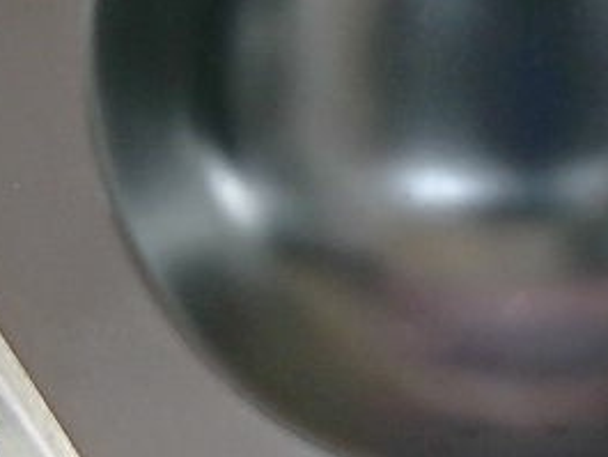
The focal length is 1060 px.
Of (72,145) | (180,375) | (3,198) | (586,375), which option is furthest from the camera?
(180,375)

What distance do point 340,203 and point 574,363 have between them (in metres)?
0.03

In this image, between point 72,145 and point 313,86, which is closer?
point 313,86

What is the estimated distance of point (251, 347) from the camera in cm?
13.2

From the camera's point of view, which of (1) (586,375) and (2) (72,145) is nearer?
(1) (586,375)

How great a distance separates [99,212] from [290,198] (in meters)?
0.24

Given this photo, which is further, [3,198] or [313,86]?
[3,198]

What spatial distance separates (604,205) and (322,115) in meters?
0.03

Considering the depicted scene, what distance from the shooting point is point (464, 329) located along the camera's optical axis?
0.12 m

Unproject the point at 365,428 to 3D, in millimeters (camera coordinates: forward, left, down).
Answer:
(126, -7, 24)

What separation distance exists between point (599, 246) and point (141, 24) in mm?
62

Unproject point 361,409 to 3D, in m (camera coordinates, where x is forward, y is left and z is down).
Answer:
(0.125, -0.007, 0.021)

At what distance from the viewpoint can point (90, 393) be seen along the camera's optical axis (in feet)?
1.48

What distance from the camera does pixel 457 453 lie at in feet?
0.39

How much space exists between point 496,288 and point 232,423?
0.36 metres

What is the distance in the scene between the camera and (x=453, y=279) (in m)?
0.12

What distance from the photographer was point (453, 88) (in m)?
0.12

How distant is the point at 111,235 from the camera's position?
14.50 inches

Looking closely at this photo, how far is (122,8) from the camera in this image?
13.7 centimetres

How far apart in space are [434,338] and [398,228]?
0.044 feet

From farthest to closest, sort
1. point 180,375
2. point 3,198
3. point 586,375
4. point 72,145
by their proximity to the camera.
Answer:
1. point 180,375
2. point 3,198
3. point 72,145
4. point 586,375

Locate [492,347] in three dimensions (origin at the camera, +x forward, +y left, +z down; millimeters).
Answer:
(119, -21, 14)

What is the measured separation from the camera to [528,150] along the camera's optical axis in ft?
0.40
